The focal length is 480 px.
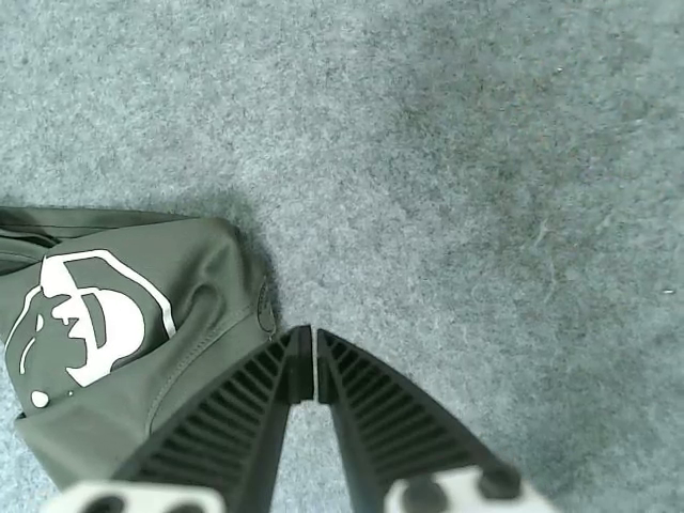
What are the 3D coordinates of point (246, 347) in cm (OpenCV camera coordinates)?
(-5.1, 4.9, 26.2)

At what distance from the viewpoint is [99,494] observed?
0.238ft

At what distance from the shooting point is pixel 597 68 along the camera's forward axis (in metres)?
0.250

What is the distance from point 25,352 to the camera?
274 mm

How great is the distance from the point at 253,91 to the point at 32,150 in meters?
0.147

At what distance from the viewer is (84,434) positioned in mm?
263

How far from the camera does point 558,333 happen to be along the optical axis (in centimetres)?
25.8

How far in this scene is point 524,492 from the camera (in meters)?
0.075

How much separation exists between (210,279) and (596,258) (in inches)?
8.18

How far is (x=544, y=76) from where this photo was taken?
0.254 metres

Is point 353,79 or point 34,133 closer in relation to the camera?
point 353,79

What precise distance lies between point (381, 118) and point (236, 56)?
0.301 feet

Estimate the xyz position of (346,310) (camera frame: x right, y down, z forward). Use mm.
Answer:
(4, 30, 275)

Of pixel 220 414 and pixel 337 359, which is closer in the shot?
pixel 220 414

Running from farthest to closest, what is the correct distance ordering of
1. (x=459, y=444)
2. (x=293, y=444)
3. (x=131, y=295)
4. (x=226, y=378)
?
(x=293, y=444), (x=131, y=295), (x=226, y=378), (x=459, y=444)

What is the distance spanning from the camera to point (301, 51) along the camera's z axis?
274 millimetres

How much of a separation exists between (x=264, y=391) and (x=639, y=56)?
0.258 m

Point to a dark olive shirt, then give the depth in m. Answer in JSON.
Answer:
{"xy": [119, 354], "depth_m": 0.254}
